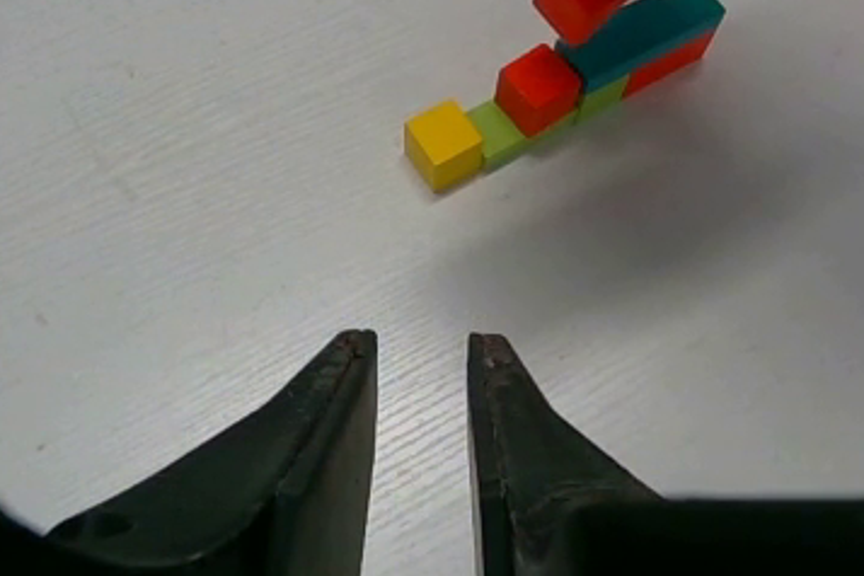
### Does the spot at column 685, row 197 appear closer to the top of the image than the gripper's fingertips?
Yes

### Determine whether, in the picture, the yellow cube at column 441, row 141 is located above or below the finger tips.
Above

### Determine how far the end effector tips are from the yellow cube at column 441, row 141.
Roughly 25.8 centimeters

